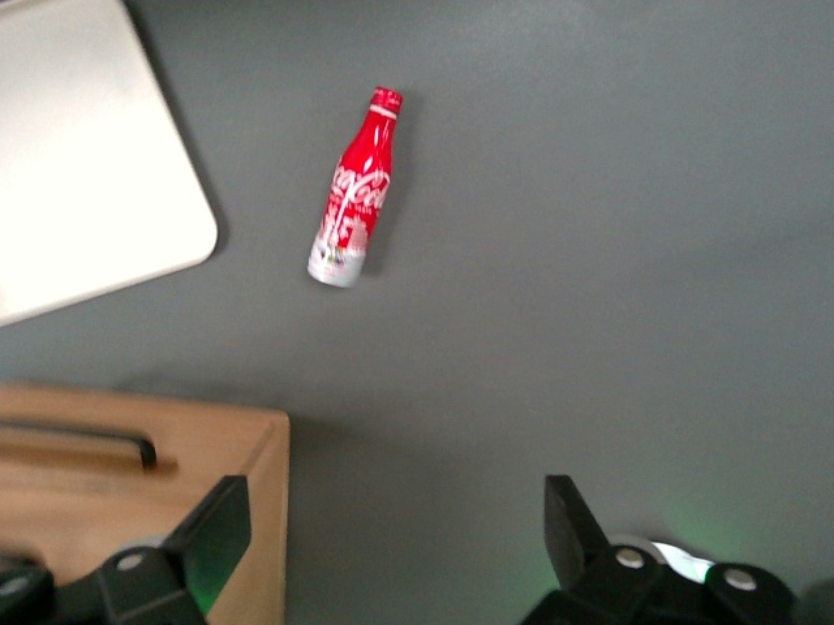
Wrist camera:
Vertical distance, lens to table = 52.4 cm
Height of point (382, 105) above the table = 4.0 cm
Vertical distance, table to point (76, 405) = 2.6 cm
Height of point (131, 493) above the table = 15.5 cm
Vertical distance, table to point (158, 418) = 3.4 cm
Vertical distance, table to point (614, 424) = 0.0 cm
